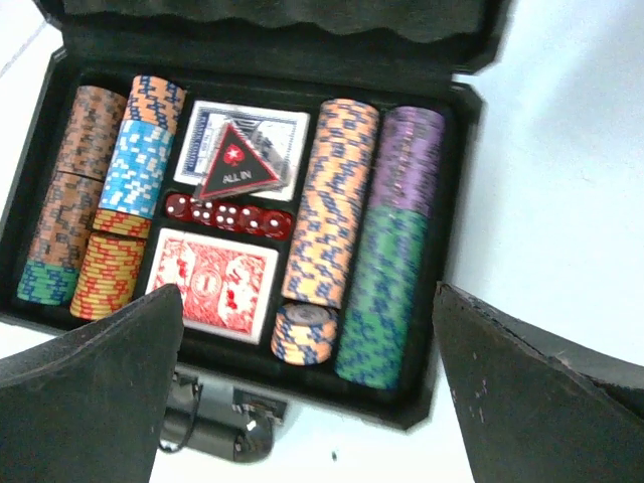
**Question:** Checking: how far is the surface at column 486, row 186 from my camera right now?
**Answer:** roughly 31.2 cm

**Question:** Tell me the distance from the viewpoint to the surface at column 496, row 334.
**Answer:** roughly 10.0 cm

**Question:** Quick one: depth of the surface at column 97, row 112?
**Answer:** roughly 31.7 cm

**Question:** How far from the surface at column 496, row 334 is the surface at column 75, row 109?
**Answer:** roughly 33.6 cm

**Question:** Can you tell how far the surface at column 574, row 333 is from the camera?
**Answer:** roughly 28.9 cm

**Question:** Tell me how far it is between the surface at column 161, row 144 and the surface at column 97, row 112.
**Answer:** roughly 5.7 cm

